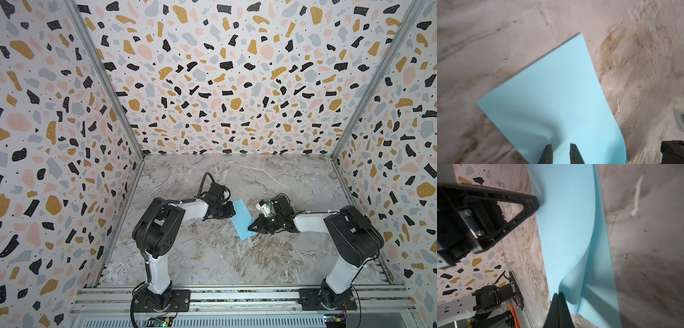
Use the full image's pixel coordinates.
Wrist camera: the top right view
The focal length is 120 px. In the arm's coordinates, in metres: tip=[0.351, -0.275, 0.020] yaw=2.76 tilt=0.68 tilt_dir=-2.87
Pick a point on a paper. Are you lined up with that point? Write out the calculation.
Paper: pixel (550, 88)
Going straight down, the gripper lands at: (554, 147)
Error right in the image: about -0.003 m
Error up in the image: about 0.050 m
Image right, in the arm's axes = (cos(yaw), sin(yaw)) = (cos(2.76), sin(2.76)) = (-0.928, 0.372)
Image up, in the arm's axes = (-sin(yaw), cos(yaw)) = (-0.372, -0.928)
Move = error right * image right + error up * image up = -0.003 * (-0.928, 0.372) + 0.050 * (-0.372, -0.928) = (-0.016, -0.048) m
Target = tip + move = (0.351, -0.275) + (-0.016, -0.048) = (0.335, -0.323) m
Length of the move = sqrt((-0.016)^2 + (-0.048)^2) = 0.051 m
Lined up (within 0.02 m)? 0.051 >= 0.02, so no
